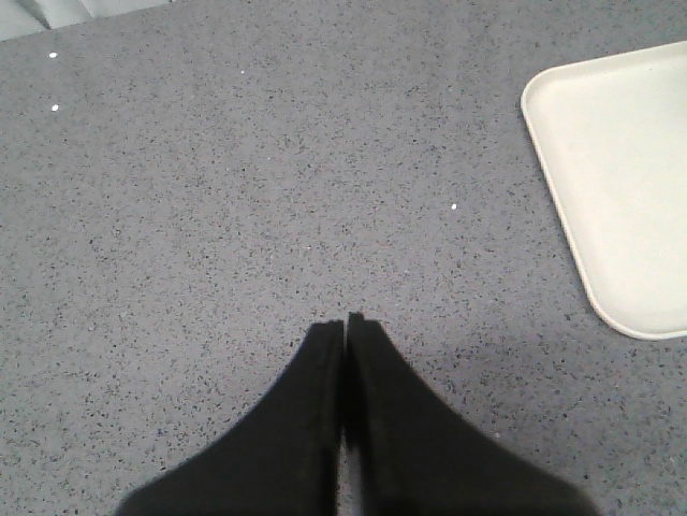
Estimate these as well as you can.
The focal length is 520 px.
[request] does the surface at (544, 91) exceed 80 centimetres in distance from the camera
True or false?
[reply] false
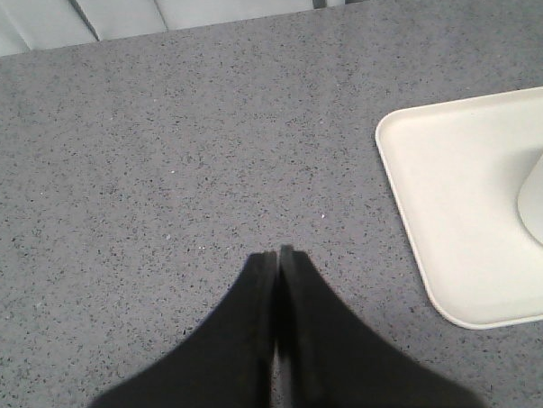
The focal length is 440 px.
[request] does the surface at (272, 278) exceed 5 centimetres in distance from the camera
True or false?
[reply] true
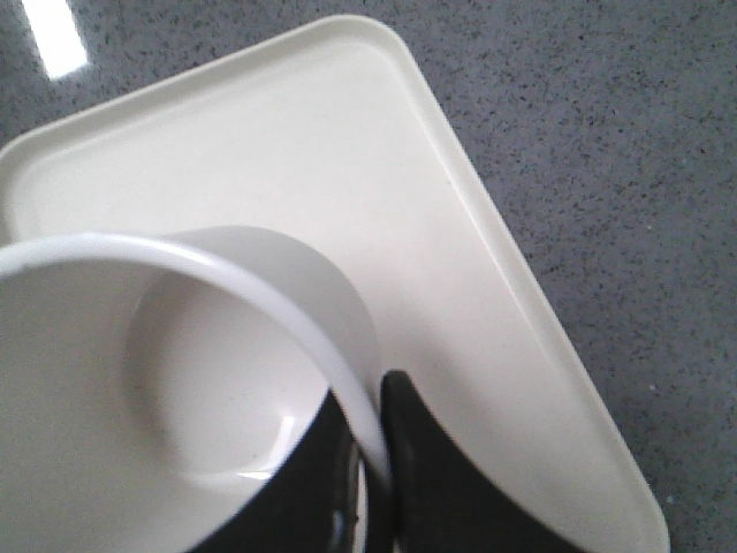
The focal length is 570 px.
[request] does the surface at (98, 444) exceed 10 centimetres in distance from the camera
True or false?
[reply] true
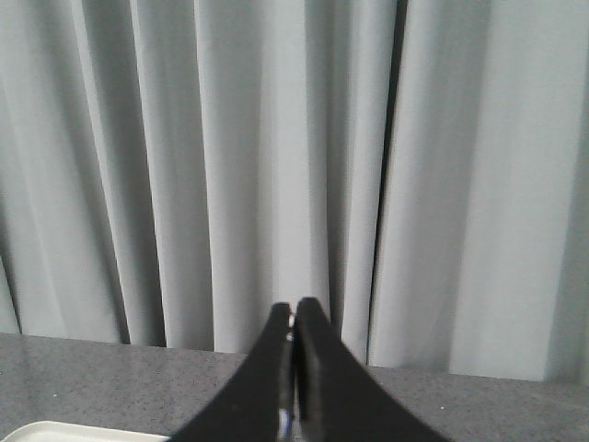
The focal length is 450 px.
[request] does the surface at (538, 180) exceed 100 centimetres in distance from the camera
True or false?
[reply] false
